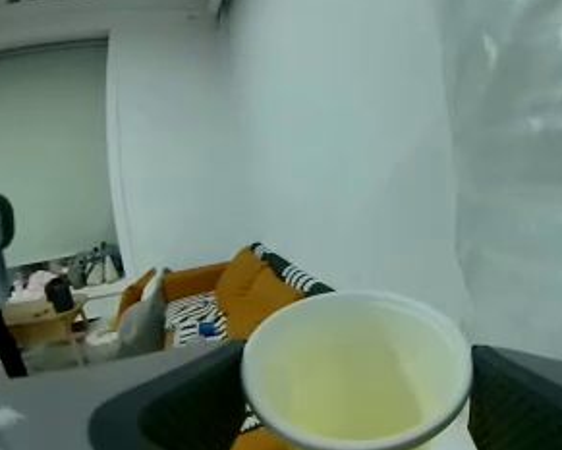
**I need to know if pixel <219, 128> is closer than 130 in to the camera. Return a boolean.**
true

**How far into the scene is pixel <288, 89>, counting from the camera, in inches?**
46 in

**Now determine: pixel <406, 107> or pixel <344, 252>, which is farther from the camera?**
pixel <344, 252>

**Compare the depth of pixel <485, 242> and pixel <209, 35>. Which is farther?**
pixel <209, 35>

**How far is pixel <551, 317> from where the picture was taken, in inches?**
13 in

